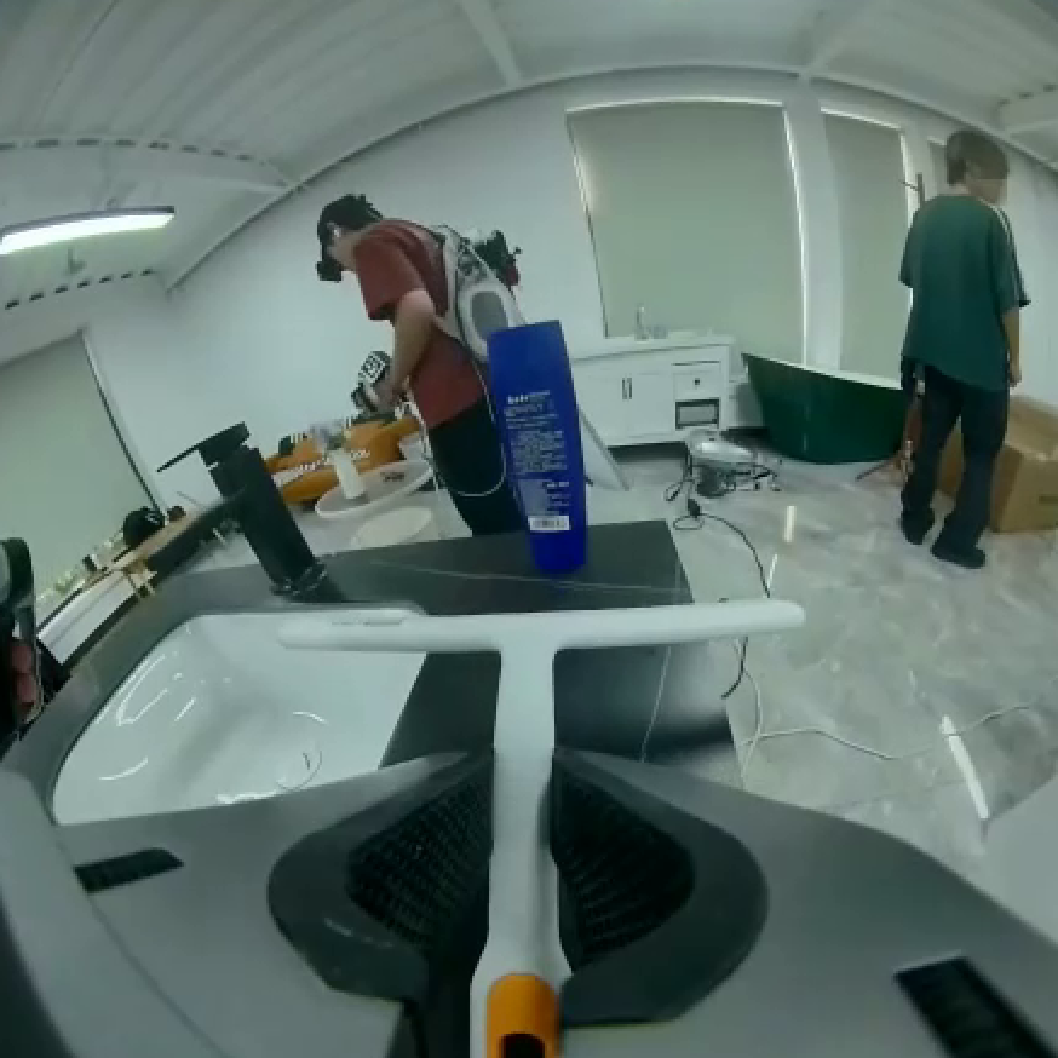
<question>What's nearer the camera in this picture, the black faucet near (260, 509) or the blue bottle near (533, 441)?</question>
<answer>The blue bottle</answer>
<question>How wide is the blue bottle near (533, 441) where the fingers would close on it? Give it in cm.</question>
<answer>5.2 centimetres</answer>
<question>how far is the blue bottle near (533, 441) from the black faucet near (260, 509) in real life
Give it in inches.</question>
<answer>11.5 inches</answer>
